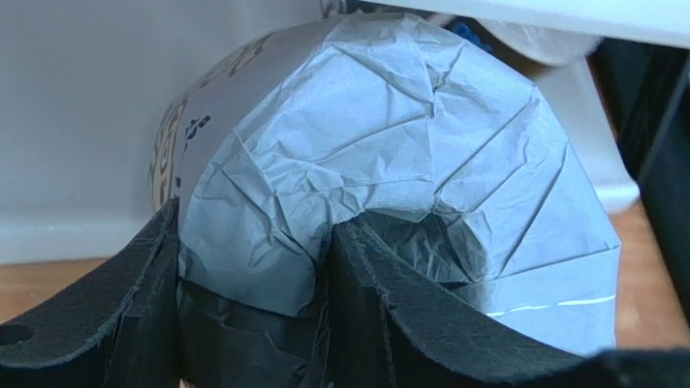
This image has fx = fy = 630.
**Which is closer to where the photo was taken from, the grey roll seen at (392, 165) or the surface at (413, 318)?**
surface at (413, 318)

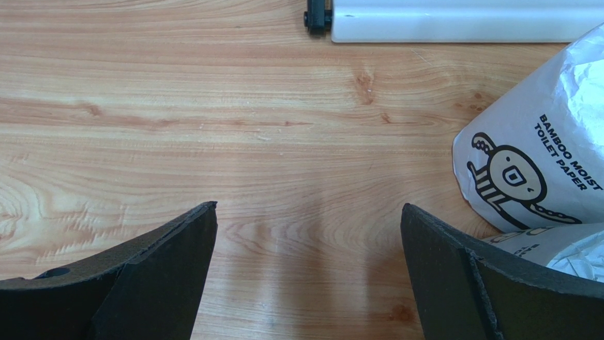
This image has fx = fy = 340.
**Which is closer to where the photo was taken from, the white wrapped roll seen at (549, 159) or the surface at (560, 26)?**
white wrapped roll seen at (549, 159)

